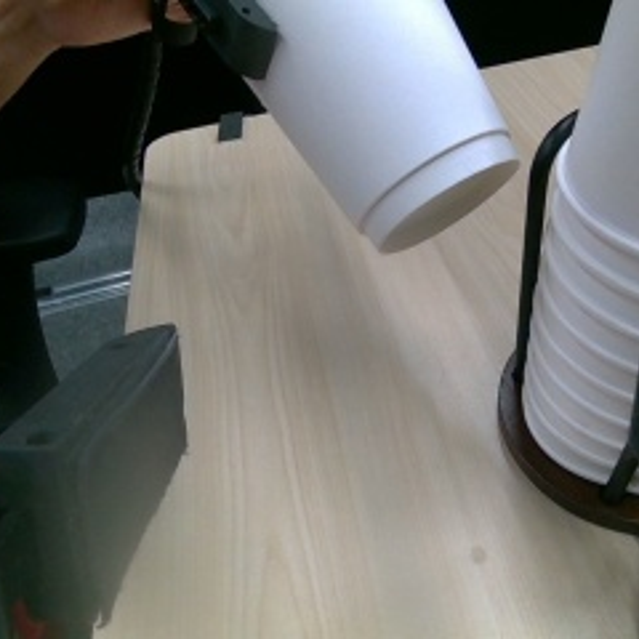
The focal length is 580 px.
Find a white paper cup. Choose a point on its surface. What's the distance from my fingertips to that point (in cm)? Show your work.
Where the fingertips would meet: at (401, 352), depth ≈ 11.2 cm
White paper cup: at (374, 94), depth ≈ 18.5 cm
Ahead = object depth - fingertip depth = 18.5 - 11.2 = 7.3 cm
Right of the fingertips ≈ -0.3 cm
Down from the fingertips ≈ -7.8 cm
Straight-line distance = √(ahead² + right² + down²) = √(7.3² + (-0.3)² + (-7.8)²) = 10.7 cm
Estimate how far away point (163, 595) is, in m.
0.23
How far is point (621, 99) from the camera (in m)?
0.14
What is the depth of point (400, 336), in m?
0.30
